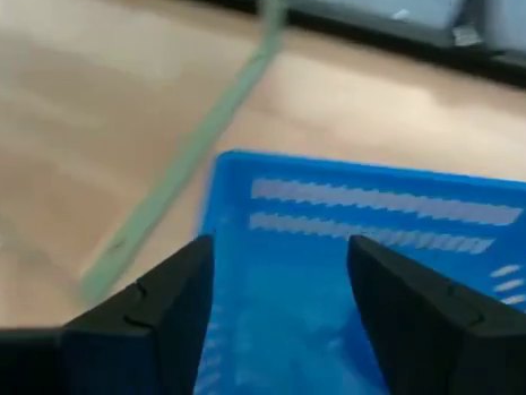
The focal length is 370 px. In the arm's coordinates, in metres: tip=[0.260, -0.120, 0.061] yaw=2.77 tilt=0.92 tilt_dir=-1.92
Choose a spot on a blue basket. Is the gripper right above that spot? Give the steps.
Blue basket: pixel (505, 234)
Going straight down, the gripper lands at: (276, 314)
Offset right in the picture: about 0.108 m
Offset up in the picture: about 0.031 m
Picture right, in the arm's axes = (cos(yaw), sin(yaw)) = (cos(2.77), sin(2.77)) = (-0.932, 0.363)
Picture up, in the arm's axes = (-sin(yaw), cos(yaw)) = (-0.363, -0.932)
Move = offset right * picture right + offset up * picture up = 0.108 * (-0.932, 0.363) + 0.031 * (-0.363, -0.932) = (-0.112, 0.010) m
New position = tip + move = (0.260, -0.120) + (-0.112, 0.010) = (0.148, -0.110) m
Distance to move = sqrt((-0.112)^2 + 0.010^2) = 0.112 m
Lined up (within 0.02 m)? 0.112 >= 0.02, so no
